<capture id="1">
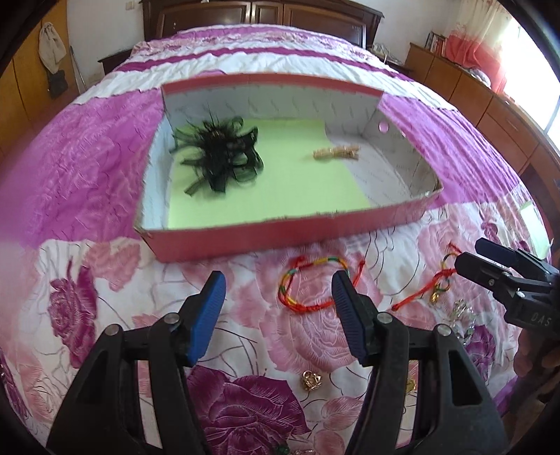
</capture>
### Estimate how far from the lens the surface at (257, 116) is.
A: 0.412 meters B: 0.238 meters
B

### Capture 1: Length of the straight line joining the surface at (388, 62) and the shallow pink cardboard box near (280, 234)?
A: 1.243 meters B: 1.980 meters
B

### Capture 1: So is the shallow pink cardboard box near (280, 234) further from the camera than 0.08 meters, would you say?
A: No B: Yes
B

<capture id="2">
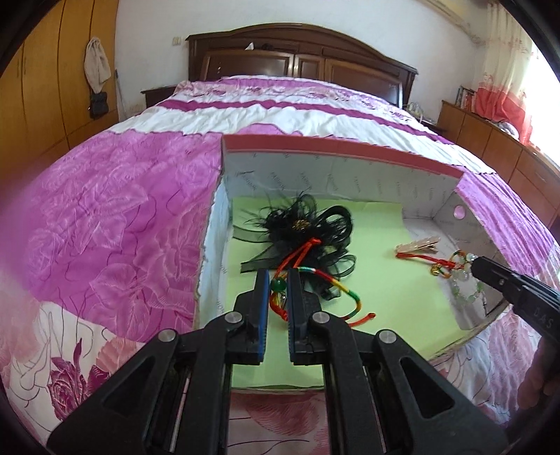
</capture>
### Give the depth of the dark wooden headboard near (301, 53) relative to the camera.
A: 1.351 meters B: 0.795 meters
A

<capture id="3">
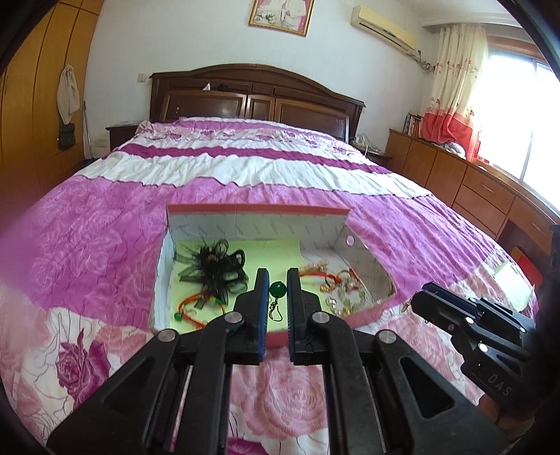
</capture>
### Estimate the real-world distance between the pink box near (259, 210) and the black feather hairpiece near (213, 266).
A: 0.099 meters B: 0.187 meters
A

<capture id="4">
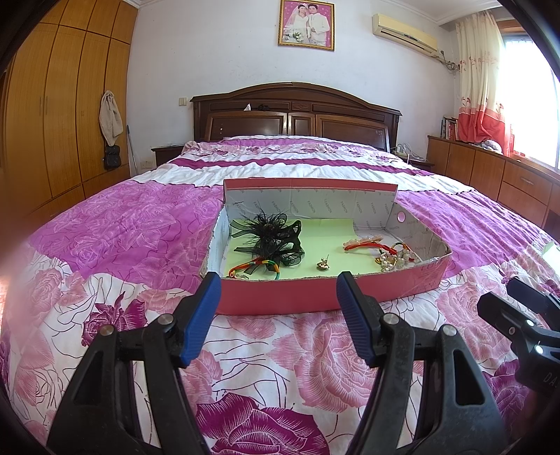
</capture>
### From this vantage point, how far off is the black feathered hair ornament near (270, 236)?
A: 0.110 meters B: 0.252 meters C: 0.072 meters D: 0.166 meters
B

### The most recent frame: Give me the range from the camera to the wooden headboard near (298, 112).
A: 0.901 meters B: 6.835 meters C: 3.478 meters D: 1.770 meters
D

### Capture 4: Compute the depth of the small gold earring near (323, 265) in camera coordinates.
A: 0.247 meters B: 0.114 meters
A

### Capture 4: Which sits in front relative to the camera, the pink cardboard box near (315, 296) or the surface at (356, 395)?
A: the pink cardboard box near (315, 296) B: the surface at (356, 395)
B

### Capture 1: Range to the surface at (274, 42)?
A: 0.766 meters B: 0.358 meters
A

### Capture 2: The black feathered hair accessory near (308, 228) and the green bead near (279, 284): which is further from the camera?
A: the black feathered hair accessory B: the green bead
A

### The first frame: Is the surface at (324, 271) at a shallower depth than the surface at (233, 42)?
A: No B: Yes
B

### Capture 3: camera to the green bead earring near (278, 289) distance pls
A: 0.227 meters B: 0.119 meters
B

